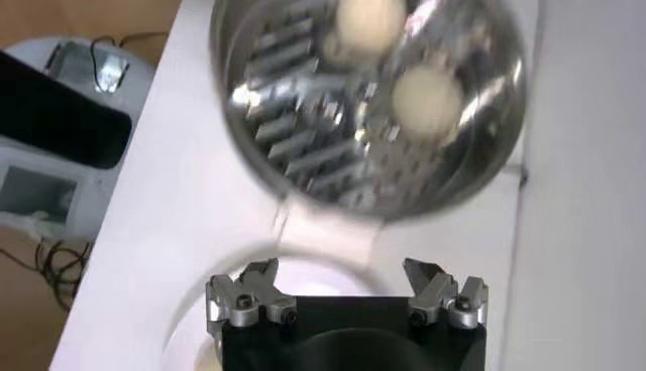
Query: How much distance separates the camera from the spot at pixel <94, 18> (mm)? Roughly is fine.
Result: Close to 1038 millimetres.
Query: depth from camera for the spot at pixel <454, 351>
Measure in mm. Roughly is fine.
Result: I'd say 130 millimetres.
Query: Is the distance from the camera to the spot at pixel <563, 322> smaller than the distance from the camera to the spot at pixel <531, 33>? Return a boolean.
Result: true
Query: what is distance of the spot at pixel <83, 282> to the camera
Measure in mm. Roughly is fine.
Result: Approximately 385 millimetres.
